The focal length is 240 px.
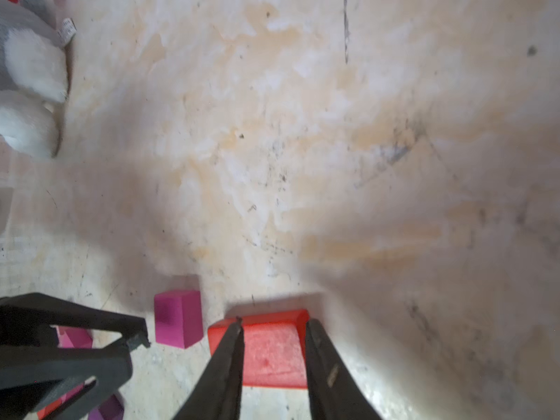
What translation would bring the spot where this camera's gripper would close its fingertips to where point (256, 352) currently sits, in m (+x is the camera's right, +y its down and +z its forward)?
(-0.008, 0.017, 0.023)

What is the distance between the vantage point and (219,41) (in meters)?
0.163

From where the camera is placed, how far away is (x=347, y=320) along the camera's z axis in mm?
113

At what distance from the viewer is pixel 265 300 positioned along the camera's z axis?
0.443 ft

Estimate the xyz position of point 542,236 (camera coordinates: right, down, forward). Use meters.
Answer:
(0.089, 0.008, 0.084)

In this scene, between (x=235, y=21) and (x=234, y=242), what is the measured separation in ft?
0.453

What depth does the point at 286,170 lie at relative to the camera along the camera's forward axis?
5.22 inches

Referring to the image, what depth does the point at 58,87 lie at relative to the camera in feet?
0.928

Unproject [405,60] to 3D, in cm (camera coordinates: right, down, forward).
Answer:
(5.6, -6.2, 10.7)

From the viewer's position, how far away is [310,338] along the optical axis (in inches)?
3.39

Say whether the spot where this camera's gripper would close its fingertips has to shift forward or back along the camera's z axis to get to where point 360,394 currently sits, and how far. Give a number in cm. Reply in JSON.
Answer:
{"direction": "back", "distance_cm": 3.3}

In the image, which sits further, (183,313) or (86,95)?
(86,95)

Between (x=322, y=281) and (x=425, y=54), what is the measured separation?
105 mm

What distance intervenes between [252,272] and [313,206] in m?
0.053

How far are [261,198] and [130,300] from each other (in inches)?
6.23

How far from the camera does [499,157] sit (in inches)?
3.55

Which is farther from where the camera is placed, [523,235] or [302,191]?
[302,191]

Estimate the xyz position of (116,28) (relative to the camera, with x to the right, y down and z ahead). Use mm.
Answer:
(-174, -179, 240)

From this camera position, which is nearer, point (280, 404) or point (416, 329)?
point (416, 329)

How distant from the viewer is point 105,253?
22.7 centimetres

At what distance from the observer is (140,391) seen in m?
0.189

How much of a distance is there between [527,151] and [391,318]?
7.6cm

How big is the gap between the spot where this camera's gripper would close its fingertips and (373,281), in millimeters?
51

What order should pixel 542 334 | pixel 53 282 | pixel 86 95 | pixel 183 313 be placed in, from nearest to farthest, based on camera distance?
pixel 542 334, pixel 183 313, pixel 86 95, pixel 53 282

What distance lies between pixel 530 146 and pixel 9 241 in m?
0.644

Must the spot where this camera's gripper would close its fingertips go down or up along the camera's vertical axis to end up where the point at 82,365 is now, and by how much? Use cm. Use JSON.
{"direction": "down", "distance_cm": 2.5}

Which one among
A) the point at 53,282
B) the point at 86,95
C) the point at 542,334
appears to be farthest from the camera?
the point at 53,282
